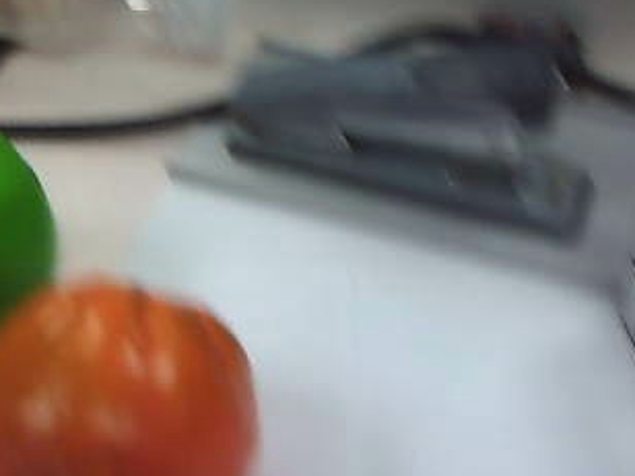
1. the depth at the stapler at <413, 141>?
about 0.344 m
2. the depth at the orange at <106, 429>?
about 0.207 m
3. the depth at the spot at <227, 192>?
about 0.365 m
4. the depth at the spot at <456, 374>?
about 0.302 m
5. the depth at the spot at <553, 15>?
about 0.381 m
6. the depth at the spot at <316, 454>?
about 0.282 m
